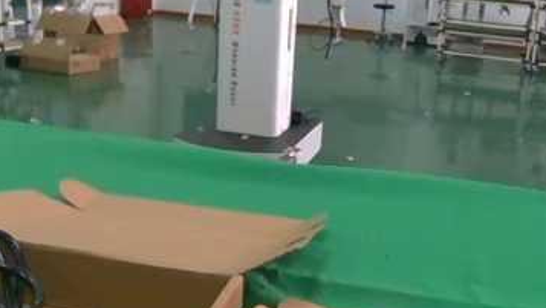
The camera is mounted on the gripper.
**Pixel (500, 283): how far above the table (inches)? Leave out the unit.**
0.0

